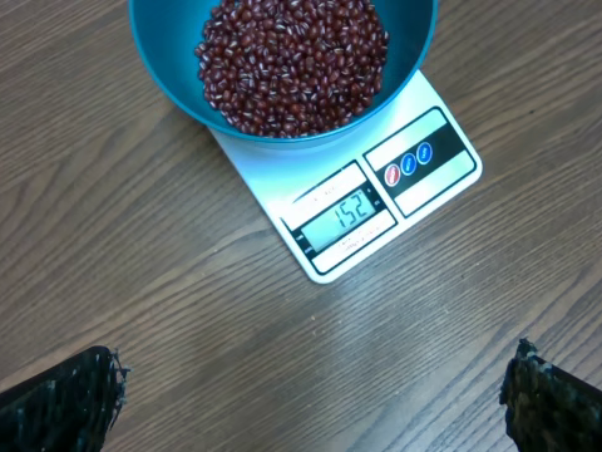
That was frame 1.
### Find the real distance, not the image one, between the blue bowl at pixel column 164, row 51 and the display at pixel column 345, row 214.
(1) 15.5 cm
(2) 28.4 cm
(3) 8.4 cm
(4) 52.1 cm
1

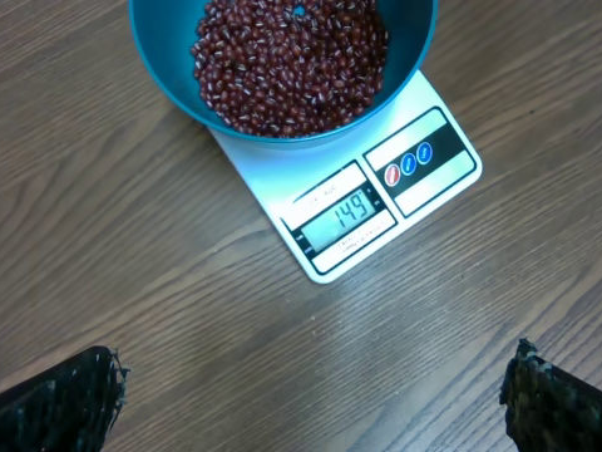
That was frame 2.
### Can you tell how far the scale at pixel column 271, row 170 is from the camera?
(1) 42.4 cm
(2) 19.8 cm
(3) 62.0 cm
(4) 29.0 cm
4

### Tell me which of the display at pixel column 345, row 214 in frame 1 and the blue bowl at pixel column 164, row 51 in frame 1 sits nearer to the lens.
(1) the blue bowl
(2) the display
1

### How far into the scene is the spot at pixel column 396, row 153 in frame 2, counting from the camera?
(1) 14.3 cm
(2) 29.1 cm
2

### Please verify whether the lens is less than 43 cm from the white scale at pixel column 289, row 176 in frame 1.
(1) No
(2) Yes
2

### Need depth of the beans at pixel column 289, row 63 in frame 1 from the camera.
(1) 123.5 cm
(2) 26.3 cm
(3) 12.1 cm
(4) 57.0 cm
2

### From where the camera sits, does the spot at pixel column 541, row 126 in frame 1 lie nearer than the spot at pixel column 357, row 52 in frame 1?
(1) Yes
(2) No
2

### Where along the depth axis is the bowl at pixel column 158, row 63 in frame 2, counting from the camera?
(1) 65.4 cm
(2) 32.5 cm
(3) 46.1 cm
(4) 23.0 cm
4

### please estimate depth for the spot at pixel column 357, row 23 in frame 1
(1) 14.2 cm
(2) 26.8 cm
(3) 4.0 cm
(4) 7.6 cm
2

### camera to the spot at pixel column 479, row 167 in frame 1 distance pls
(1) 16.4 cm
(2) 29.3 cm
2

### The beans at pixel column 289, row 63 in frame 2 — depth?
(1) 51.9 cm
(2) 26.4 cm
2

